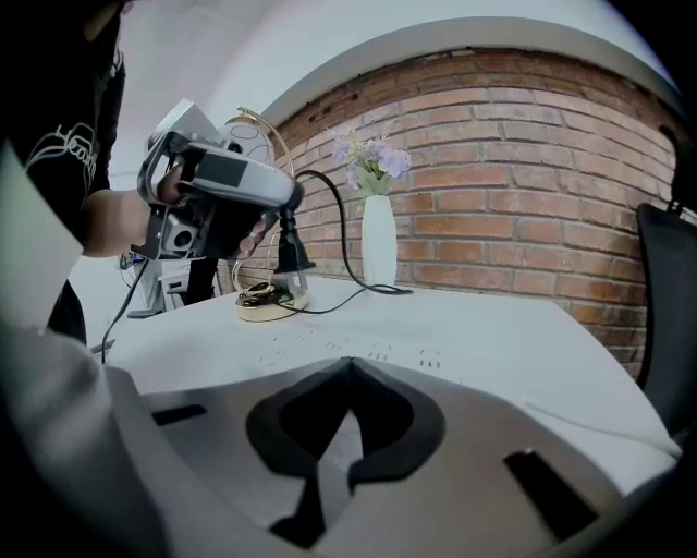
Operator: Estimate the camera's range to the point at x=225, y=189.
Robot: 8.4 centimeters.
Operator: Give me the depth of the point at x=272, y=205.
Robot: 9.8 centimeters.
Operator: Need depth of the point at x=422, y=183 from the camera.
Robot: 35.7 centimeters.
